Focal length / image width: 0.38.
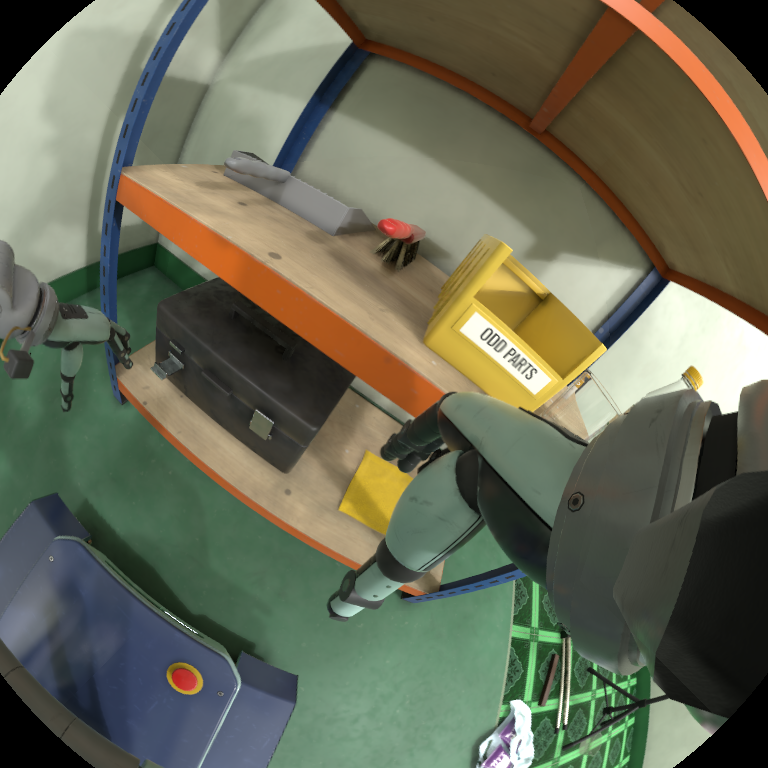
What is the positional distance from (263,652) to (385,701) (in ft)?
0.974

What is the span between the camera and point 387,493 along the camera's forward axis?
2.164ft

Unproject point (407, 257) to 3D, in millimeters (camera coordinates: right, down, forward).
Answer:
(38, -203, 434)

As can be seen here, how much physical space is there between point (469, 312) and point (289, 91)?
0.766 m

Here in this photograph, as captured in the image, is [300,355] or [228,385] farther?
[300,355]

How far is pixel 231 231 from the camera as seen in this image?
0.232 meters

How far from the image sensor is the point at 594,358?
23.1cm

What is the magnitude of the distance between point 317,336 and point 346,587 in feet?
0.657

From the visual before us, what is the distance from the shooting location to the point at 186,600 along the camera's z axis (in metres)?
0.341

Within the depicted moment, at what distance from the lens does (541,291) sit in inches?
16.14

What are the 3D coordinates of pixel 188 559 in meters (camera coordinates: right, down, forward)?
(-0.379, 0.340, 0.399)

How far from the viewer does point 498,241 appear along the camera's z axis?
0.224 metres

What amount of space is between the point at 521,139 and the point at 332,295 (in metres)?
0.569

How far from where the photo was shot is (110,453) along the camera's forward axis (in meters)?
0.414

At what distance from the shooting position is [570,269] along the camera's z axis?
52.3 cm

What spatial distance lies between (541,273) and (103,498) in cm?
105.1

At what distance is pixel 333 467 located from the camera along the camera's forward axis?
0.633 metres

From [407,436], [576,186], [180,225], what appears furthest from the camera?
[576,186]

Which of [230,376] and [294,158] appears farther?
[294,158]

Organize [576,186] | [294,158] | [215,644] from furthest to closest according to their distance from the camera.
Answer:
[294,158] → [576,186] → [215,644]

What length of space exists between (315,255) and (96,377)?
2.254 feet

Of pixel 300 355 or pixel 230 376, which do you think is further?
pixel 300 355

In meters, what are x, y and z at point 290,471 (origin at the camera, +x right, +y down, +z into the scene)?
(-0.191, 0.179, 0.554)
